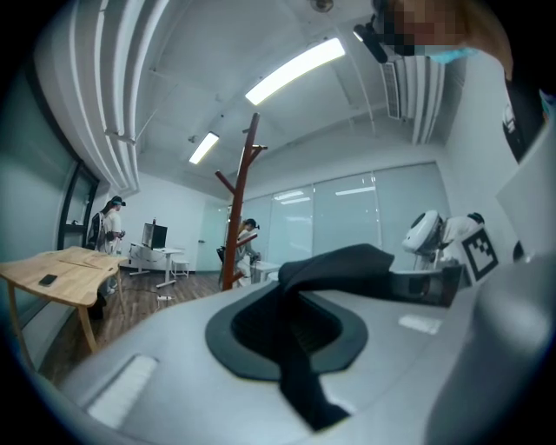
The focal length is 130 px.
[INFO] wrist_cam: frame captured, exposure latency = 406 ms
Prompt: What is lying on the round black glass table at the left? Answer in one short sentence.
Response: The table at the left is actually light wood, not round black glass, and a dark phone-like object is lying on it.

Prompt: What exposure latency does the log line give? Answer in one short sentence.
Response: The log line gives an exposure latency of 406 ms.

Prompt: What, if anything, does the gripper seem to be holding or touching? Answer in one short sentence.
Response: It seems to be touching a strip of black, fabric-like material, though the grip itself isn't clear.

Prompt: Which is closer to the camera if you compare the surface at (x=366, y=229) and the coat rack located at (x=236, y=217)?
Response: The coat rack located at (x=236, y=217)

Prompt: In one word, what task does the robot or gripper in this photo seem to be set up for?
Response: Hanging

